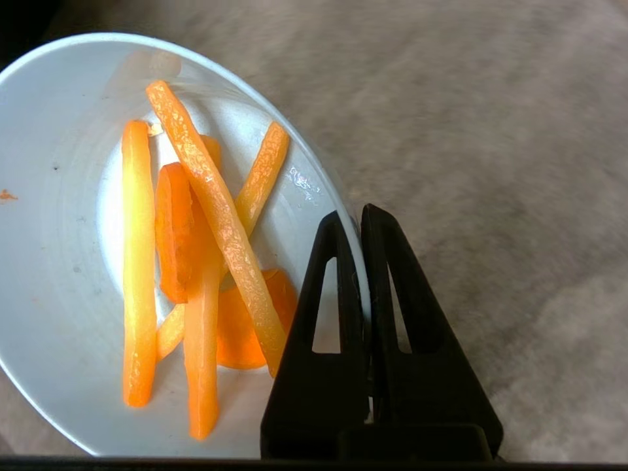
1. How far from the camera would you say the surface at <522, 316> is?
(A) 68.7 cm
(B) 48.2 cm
(A)
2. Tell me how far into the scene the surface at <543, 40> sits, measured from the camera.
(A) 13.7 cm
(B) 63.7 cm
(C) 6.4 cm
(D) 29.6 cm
(B)
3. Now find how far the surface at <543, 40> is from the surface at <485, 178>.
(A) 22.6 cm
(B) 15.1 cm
(A)
